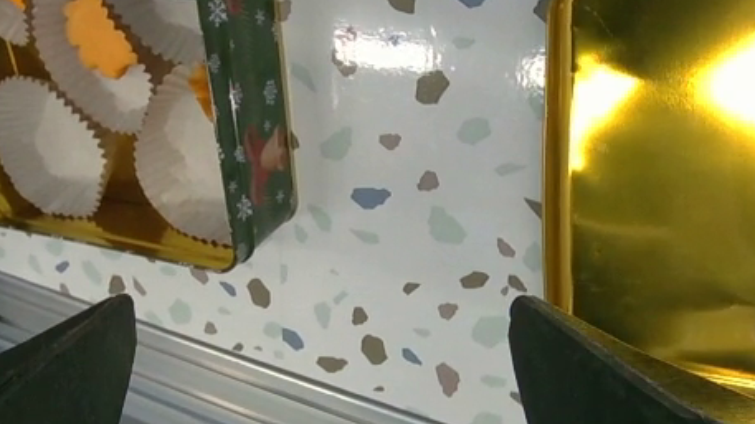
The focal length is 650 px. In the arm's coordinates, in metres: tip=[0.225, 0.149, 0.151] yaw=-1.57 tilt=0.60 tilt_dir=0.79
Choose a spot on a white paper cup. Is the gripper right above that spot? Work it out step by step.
White paper cup: pixel (52, 155)
Going straight down, the gripper lands at: (480, 134)
Gap right in the picture ≈ -0.224 m
Gap up in the picture ≈ -0.037 m
Picture right, in the arm's axes = (cos(yaw), sin(yaw)) = (cos(-1.57), sin(-1.57)) = (0.001, -1.000)
Picture up, in the arm's axes = (-sin(yaw), cos(yaw)) = (1.000, 0.001)
Move = gap right × picture right + gap up × picture up = -0.224 × (0.001, -1.000) + (-0.037) × (1.000, 0.001) = (-0.037, 0.224) m
Goal = tip + move = (0.225, 0.149) + (-0.037, 0.224) = (0.188, 0.373) m
Distance to move = √((-0.037)² + 0.224²) = 0.227 m
Lined up (within 0.02 m)? 0.227 ≥ 0.02, so no
